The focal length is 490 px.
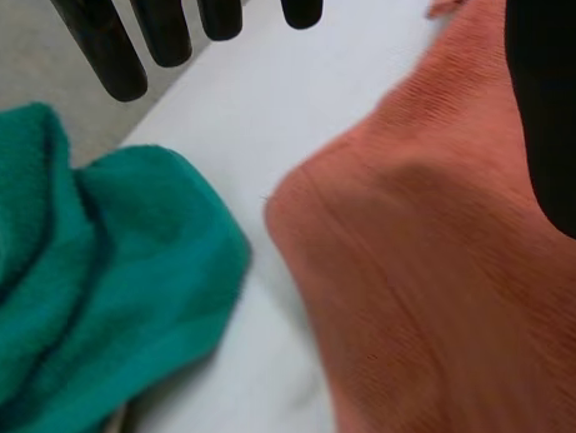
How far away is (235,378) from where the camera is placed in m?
0.247

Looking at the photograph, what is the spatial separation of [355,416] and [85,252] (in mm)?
182

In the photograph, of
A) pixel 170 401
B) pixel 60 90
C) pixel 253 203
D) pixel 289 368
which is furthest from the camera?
pixel 60 90

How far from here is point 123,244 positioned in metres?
0.315

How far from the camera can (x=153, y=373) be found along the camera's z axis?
248mm

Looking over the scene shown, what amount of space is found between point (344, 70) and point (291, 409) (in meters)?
0.248

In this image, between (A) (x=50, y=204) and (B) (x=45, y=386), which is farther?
(A) (x=50, y=204)

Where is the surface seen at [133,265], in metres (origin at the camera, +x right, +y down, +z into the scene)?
(-0.093, 0.029, 0.302)

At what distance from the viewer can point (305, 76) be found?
0.403 m

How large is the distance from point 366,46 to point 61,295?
26.4 centimetres

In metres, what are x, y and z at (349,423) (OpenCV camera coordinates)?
(0.022, 0.075, 0.181)

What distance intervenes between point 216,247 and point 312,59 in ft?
0.657

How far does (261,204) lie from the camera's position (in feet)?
1.088

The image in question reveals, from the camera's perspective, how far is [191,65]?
2.286ft

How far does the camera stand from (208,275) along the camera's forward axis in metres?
0.288

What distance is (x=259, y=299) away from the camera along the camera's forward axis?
0.889 ft

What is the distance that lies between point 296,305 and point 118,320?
9.6 centimetres

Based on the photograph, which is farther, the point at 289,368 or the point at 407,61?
the point at 407,61

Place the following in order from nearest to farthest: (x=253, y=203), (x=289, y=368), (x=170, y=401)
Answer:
(x=289, y=368) < (x=170, y=401) < (x=253, y=203)

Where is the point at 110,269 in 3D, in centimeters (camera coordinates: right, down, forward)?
(-10.4, 3.1, 29.5)

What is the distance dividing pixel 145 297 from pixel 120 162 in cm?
11.6

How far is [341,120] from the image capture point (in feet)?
1.066

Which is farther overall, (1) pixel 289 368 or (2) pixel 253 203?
(2) pixel 253 203
